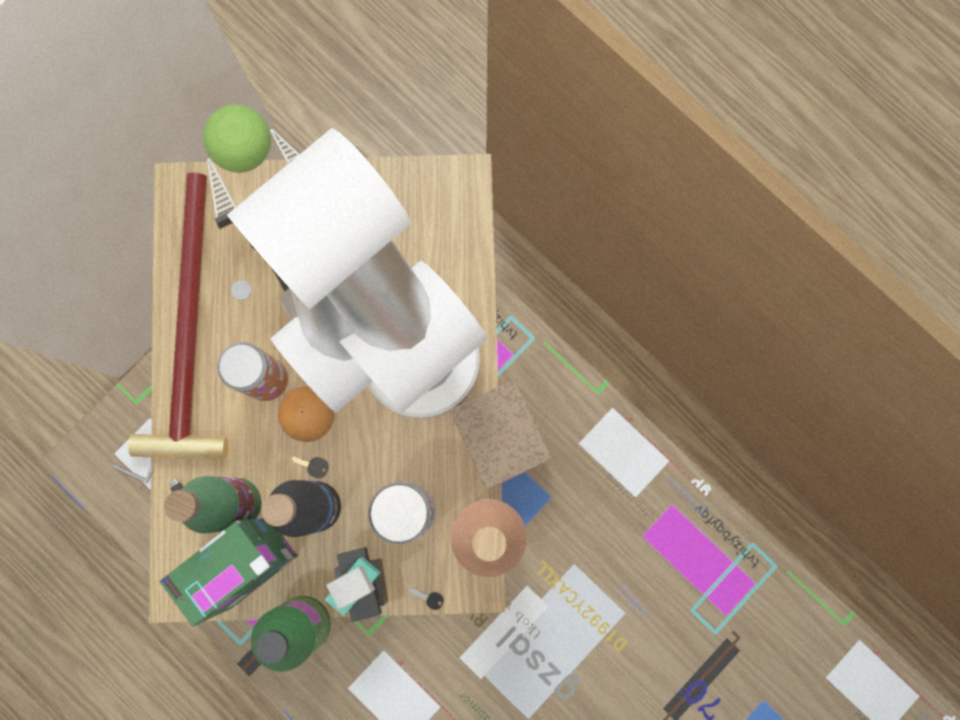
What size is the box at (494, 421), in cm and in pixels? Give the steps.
True size ≈ 9.8 cm
Opposite edges: (481, 394), (519, 473)
Apparent size = √((519 − 481)² + (473 − 394)²) = 88 px
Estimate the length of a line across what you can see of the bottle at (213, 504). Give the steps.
True size ≈ 5.7 cm
Opposite edges: (213, 476), (213, 532)
Apparent size = 532 − 476 = 56 px
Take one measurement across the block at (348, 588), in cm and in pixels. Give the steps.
True size ≈ 4.2 cm
Opposite edges: (332, 597), (368, 578)
Apparent size = √((368 − 332)² + (597 − 578)²) = 41 px
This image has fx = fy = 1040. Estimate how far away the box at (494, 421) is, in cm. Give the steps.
Depth = focal length × true size / apparent size = 1040 × 9.8 / 88 = 115.8 cm
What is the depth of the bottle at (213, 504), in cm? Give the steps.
Depth = focal length × true size / apparent size = 1040 × 5.7 / 56 = 105.9 cm
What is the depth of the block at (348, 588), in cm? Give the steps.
Depth = focal length × true size / apparent size = 1040 × 4.2 / 41 = 106.5 cm
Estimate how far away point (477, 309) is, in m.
1.251
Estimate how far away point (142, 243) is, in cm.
175.1
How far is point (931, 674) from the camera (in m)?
2.060
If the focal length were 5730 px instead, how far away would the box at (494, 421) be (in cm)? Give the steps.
Depth = focal length × true size / apparent size = 5730 × 9.8 / 88 = 638.1 cm
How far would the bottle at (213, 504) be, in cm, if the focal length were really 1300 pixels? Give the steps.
Depth = focal length × true size / apparent size = 1300 × 5.7 / 56 = 132.3 cm
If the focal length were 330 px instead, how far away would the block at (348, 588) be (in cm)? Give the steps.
Depth = focal length × true size / apparent size = 330 × 4.2 / 41 = 33.8 cm
